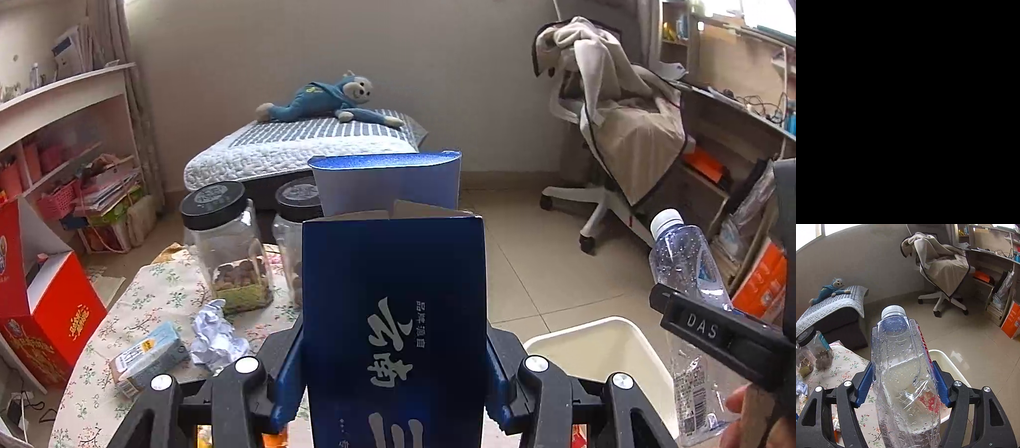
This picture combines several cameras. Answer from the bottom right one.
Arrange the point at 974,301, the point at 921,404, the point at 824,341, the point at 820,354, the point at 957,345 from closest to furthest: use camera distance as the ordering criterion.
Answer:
1. the point at 921,404
2. the point at 820,354
3. the point at 824,341
4. the point at 957,345
5. the point at 974,301

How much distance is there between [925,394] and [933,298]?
129.0 centimetres

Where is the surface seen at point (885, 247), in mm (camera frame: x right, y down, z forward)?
(-225, -929, 808)

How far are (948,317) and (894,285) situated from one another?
707 mm

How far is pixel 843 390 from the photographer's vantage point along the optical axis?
0.063m

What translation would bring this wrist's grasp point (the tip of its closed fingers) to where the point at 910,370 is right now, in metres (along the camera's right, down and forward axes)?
(0.006, -0.007, -0.037)

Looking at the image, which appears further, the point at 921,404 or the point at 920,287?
the point at 920,287

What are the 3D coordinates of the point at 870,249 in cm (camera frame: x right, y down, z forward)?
(-37.0, -88.8, 76.0)

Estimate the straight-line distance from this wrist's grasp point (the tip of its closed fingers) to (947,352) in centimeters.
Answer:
60.8

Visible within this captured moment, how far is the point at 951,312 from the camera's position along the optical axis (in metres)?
1.006

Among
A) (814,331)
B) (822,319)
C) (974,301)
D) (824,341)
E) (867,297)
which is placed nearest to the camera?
(814,331)

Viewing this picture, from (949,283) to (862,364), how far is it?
0.746m

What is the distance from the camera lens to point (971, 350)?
65.7cm

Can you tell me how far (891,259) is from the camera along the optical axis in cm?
92.5

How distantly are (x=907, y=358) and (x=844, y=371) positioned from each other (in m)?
0.327

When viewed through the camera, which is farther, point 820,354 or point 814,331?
point 820,354

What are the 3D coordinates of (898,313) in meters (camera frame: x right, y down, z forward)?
(-0.011, -0.026, 0.122)

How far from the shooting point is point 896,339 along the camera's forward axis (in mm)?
109

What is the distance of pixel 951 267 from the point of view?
1.955 ft

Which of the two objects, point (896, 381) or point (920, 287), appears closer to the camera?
point (896, 381)

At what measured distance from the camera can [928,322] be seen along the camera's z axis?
2.993 feet

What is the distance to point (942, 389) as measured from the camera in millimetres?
77

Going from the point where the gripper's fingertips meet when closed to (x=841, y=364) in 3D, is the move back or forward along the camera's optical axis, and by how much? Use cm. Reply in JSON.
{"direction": "forward", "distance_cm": 21.1}

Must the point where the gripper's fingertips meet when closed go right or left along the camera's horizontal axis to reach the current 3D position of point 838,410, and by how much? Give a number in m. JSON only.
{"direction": "left", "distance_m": 0.039}

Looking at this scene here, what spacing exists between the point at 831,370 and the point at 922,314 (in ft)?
2.905

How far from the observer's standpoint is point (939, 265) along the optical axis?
24.35 inches

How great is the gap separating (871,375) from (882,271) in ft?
3.843
